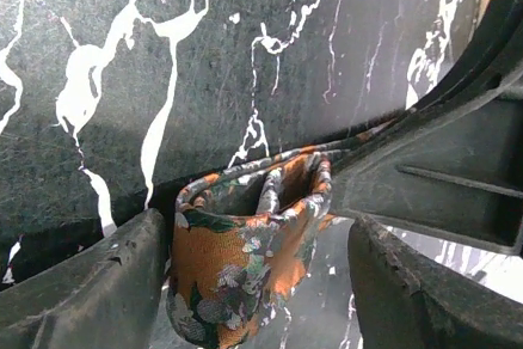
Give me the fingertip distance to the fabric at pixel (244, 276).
around 0.025m
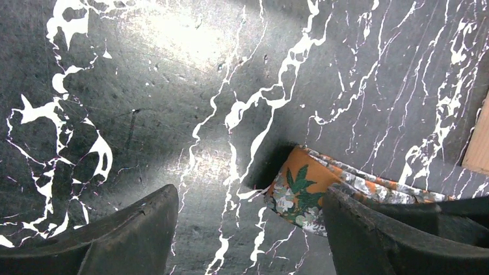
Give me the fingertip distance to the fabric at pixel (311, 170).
around 0.060m
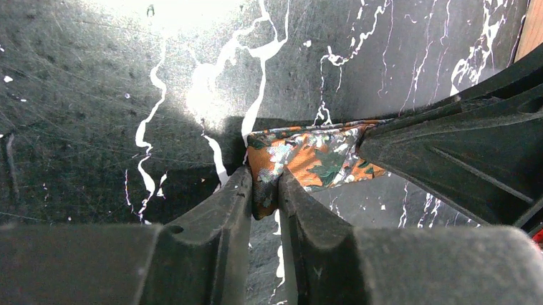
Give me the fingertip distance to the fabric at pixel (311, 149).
around 0.026m
